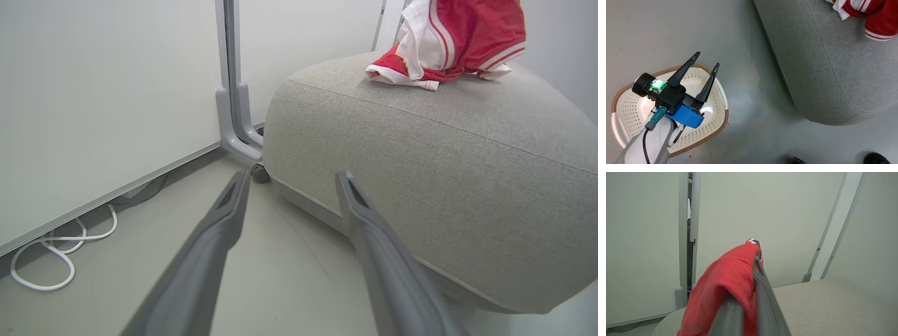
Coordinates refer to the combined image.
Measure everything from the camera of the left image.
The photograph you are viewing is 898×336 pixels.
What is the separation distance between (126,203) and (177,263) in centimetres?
64.0

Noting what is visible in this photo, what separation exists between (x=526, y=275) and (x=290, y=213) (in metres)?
0.448

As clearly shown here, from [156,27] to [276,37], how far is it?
375 mm

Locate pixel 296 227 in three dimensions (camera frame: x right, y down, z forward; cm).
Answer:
(-0.4, 16.3, 55.7)

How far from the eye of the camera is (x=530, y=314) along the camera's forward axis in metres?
0.405

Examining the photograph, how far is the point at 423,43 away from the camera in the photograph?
0.321 metres

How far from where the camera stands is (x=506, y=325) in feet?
1.280

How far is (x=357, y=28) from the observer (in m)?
1.139

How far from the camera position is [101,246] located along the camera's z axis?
18.28 inches

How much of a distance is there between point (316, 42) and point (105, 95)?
29.61 inches

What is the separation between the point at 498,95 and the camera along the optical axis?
335 millimetres

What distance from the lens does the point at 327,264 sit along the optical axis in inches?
18.98

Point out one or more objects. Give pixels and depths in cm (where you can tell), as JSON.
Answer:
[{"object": "seat", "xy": [420, 164], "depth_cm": 31.0}, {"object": "caster", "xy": [260, 174]}, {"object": "clothing", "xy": [463, 37], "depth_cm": 30.6}, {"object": "white cable", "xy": [56, 252]}]

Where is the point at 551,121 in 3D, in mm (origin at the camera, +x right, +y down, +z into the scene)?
(332, -52, 280)

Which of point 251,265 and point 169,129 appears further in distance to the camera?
point 169,129

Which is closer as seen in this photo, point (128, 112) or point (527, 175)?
point (527, 175)

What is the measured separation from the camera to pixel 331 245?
0.519 meters
